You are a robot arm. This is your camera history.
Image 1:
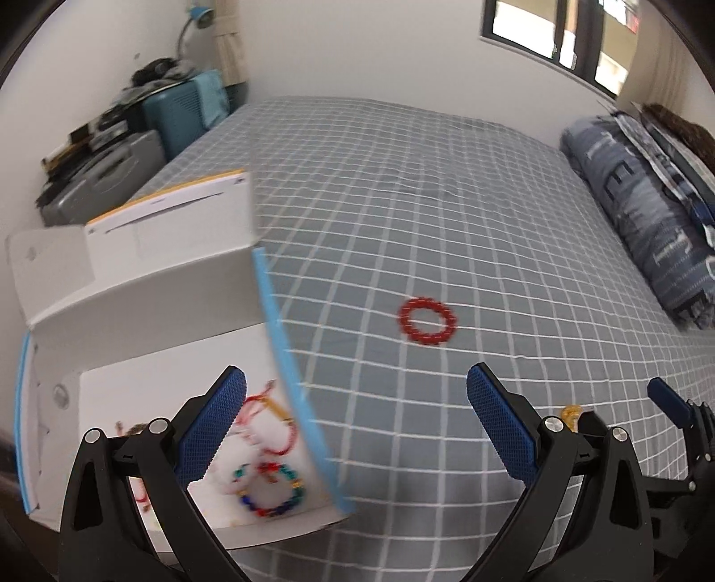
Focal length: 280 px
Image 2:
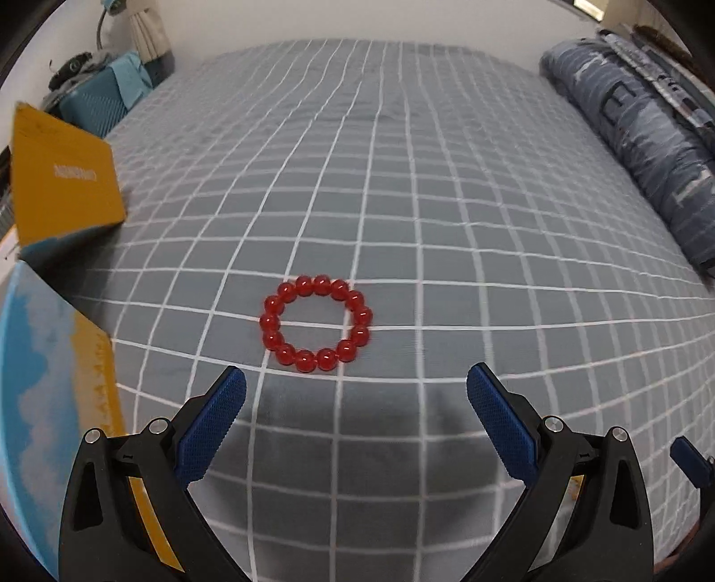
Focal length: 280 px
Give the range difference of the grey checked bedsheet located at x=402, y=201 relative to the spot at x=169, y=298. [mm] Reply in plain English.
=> The grey checked bedsheet located at x=402, y=201 is farther by 66 mm.
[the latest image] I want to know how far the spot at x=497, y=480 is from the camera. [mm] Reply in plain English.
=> The depth is 123 mm.
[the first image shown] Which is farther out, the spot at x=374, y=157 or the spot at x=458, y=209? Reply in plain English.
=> The spot at x=374, y=157, it's more distant.
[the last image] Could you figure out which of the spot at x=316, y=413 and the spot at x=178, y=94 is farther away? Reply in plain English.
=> The spot at x=178, y=94 sits farther back.
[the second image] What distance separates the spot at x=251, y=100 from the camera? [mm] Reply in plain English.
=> Somewhere near 451 mm.
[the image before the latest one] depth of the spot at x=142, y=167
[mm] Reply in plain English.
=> Close to 603 mm.
